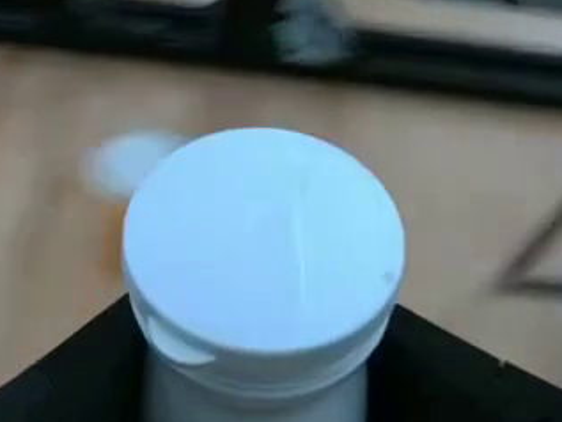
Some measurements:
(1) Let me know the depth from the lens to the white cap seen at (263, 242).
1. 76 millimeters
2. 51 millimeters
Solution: 1
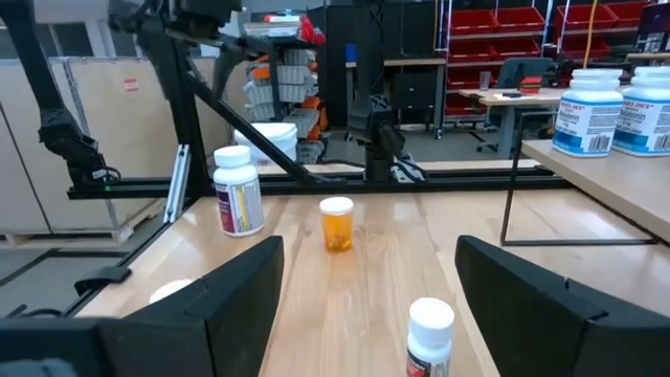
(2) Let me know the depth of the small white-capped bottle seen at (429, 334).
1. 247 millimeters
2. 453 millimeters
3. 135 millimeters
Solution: 1
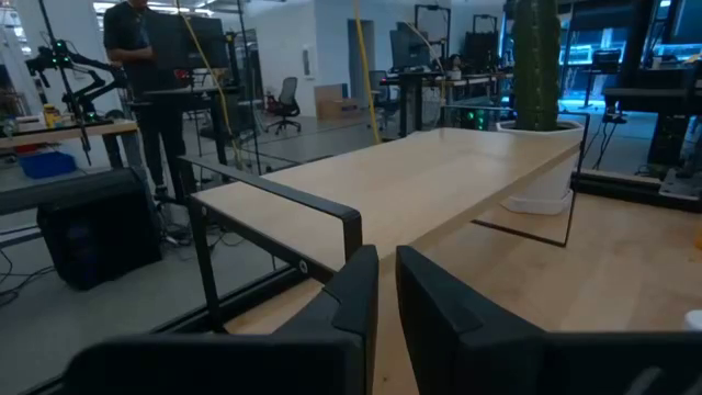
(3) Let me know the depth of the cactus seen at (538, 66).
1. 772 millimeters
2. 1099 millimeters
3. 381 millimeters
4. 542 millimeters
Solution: 4
